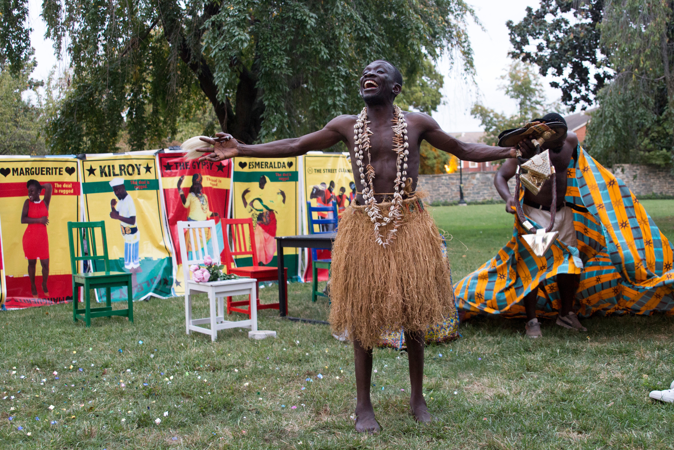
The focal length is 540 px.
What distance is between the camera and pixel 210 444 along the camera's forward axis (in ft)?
8.96

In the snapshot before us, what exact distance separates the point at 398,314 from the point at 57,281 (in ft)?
19.7

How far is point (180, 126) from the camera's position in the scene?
59.1 ft

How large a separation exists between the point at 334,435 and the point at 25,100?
23864 mm

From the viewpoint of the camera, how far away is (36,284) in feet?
23.2

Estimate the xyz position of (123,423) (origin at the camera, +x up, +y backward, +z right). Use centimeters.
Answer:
(-111, -300, -119)

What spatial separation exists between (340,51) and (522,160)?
20.0 feet

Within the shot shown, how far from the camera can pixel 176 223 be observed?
7672 millimetres

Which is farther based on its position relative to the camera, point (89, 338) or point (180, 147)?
point (89, 338)

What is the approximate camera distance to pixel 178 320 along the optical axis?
19.3 feet

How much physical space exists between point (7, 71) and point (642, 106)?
12023 mm

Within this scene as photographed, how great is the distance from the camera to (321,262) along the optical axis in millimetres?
6699

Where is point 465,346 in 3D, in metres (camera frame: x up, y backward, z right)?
(-1.01, -4.45, 1.07)

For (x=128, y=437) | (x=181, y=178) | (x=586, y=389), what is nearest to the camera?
(x=128, y=437)

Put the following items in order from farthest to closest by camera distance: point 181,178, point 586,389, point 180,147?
1. point 181,178
2. point 180,147
3. point 586,389

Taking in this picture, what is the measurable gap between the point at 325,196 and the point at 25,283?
4468 millimetres

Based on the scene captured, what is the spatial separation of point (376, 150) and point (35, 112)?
73.2 feet

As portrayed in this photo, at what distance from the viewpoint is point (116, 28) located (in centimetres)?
849

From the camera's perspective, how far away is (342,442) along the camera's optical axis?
2.69m

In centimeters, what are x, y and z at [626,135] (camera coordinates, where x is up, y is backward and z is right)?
(197, -1184, 640)

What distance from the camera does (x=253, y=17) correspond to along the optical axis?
29.6ft

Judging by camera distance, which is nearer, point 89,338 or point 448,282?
point 448,282

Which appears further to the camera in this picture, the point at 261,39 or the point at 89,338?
the point at 261,39
